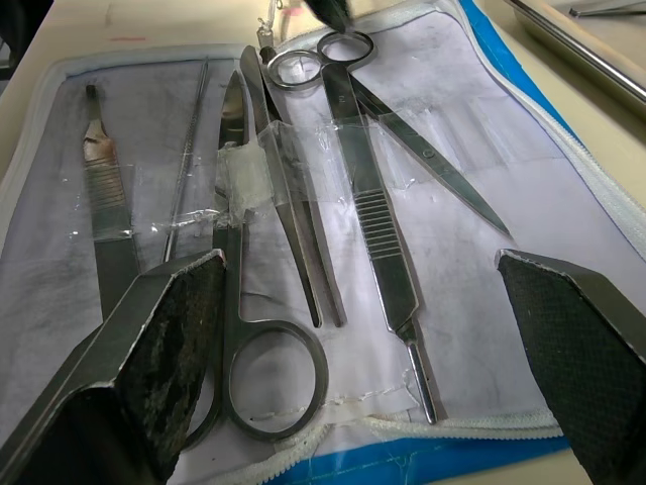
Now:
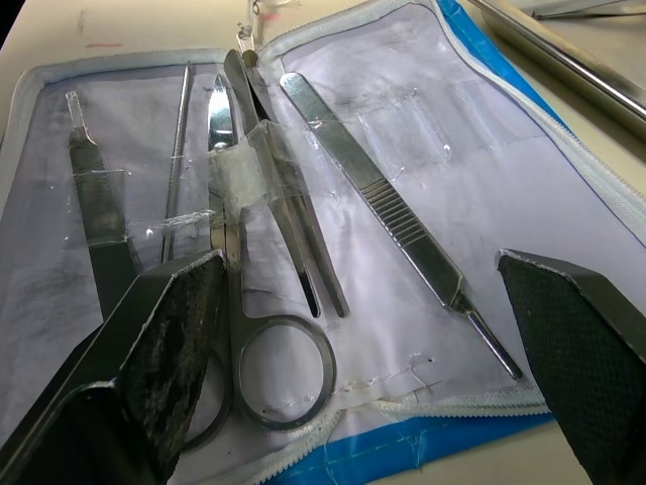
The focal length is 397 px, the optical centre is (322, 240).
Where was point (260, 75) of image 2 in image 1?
[277, 72]
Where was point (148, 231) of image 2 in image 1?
[153, 229]
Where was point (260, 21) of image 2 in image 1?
[282, 16]
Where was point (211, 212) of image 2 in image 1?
[215, 212]
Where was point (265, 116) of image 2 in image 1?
[278, 116]
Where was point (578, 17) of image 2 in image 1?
[620, 14]
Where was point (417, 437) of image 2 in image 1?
[406, 458]
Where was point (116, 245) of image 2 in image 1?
[121, 240]
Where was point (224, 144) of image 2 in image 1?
[234, 143]
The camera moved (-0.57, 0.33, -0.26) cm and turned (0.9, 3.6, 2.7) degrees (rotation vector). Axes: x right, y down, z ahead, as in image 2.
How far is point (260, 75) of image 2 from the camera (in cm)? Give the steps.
Same point in image 1: (277, 72)
Lens distortion: small
With the camera's turn undone = (277, 72) rotated by (-0.9, -3.6, -2.7) degrees = (244, 81)
Parallax in x = 244 - 260 = -16 px
Pixels from centre = 244 - 322 = -78 px
Depth = (focal length * move right - pixels from centre * move ahead) / parallax = (397 * (-0.57) - (-78) * (-0.26)) / (-16) = (-226.29 - 20.28) / (-16) = -246.57 / (-16) = 15.4 cm
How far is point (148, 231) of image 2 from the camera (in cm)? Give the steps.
Same point in image 1: (153, 229)
Lens distortion: small
With the camera's turn undone = (153, 229) rotated by (-0.9, -3.6, -2.7) degrees = (123, 244)
Parallax in x = 123 - 148 = -25 px
Pixels from centre = 123 - 322 = -199 px
Depth = (focal length * move right - pixels from centre * move ahead) / parallax = (397 * (-0.57) - (-199) * (-0.26)) / (-25) = (-226.29 - 51.74) / (-25) = -278.03 / (-25) = 11.1 cm
